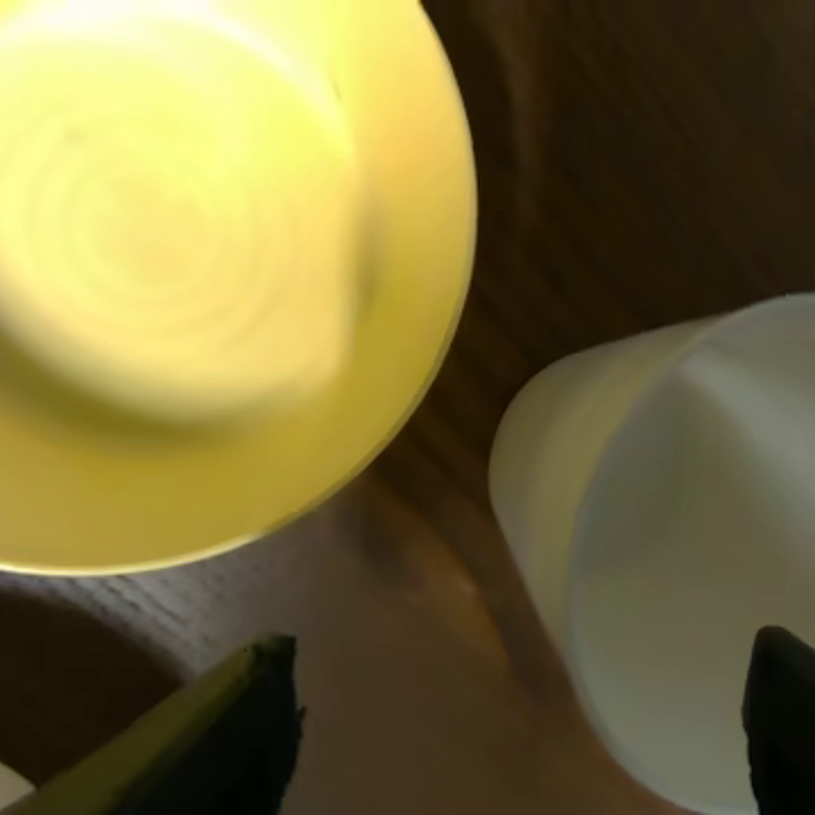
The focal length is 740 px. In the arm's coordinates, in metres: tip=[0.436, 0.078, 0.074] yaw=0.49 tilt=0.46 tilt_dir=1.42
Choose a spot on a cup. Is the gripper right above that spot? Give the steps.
Cup: at (648, 494)
Where the gripper would land: (404, 520)
Offset right in the image ≈ 0.061 m
Offset up in the image ≈ 0.004 m
Image right, in the arm's axes = (cos(yaw), sin(yaw)) = (cos(0.49), sin(0.49)) = (0.882, 0.471)
Image up, in the arm's axes = (-sin(yaw), cos(yaw)) = (-0.471, 0.882)
Move = offset right × image right + offset up × image up = 0.061 × (0.882, 0.471) + 0.004 × (-0.471, 0.882) = (0.052, 0.032) m
New position = tip + move = (0.436, 0.078) + (0.052, 0.032) = (0.488, 0.110) m
Distance to move = √(0.052² + 0.032²) = 0.061 m
Lined up (within 0.02 m)? 0.061 ≥ 0.02, so no
